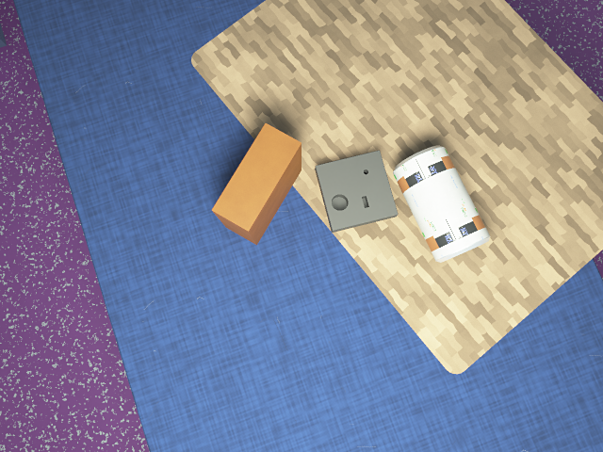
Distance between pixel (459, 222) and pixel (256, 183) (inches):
8.8
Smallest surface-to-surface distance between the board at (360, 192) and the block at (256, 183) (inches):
0.7
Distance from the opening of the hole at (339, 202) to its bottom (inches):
0.6
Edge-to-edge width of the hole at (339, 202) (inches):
0.8
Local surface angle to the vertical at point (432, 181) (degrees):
78
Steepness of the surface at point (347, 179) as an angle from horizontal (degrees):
0
